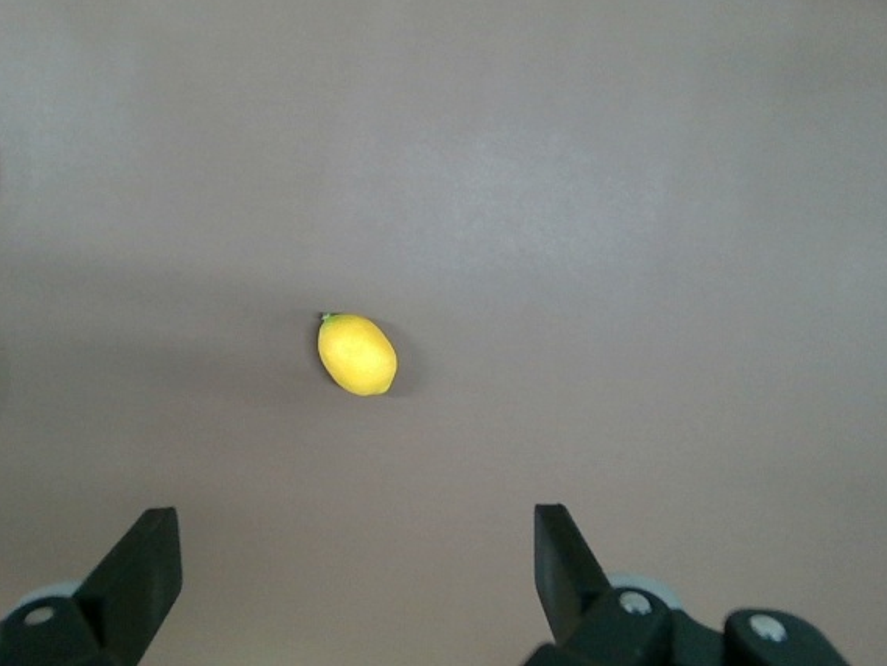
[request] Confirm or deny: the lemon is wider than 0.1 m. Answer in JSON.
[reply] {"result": false}
